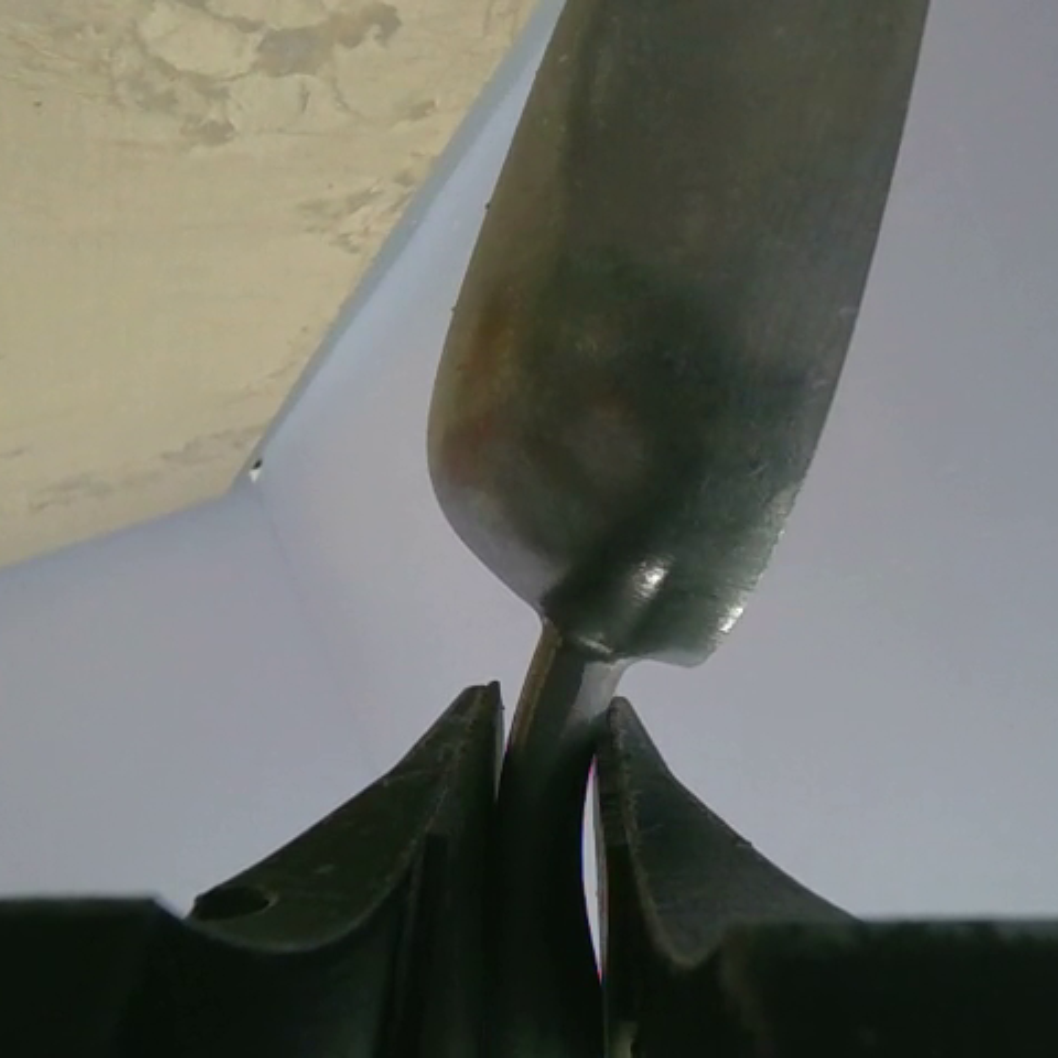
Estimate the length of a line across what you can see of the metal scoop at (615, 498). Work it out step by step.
Actual size ≈ 4.3 cm
Edges: (429, 443), (773, 546)
Size in pixels = √((773 − 429)² + (546 − 443)²) = 359 px
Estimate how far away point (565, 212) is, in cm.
10.4
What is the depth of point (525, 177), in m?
0.109
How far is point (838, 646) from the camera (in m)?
0.372
